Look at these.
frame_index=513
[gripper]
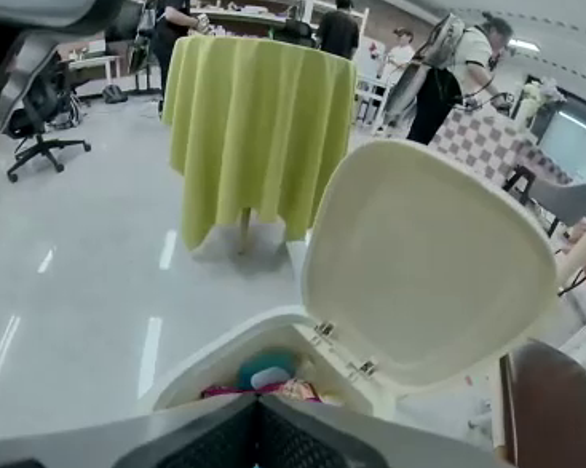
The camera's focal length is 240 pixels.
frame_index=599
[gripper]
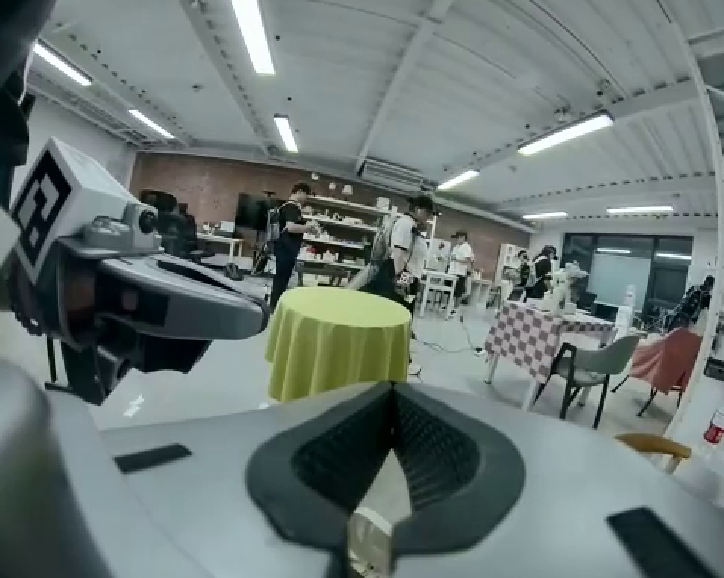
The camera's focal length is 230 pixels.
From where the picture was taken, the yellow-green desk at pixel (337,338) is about 809 millimeters away.
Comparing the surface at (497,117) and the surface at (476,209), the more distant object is the surface at (476,209).
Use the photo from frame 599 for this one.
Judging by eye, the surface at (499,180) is 3739 millimeters from the camera.
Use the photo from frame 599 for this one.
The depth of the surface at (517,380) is 1802 millimeters.
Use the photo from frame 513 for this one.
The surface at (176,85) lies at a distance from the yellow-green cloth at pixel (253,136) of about 324 millimeters.
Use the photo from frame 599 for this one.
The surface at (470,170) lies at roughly 3137 millimeters from the camera.
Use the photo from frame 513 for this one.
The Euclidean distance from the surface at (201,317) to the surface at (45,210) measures 1169 millimeters.
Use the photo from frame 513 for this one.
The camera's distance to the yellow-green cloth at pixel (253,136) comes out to 684 millimeters.
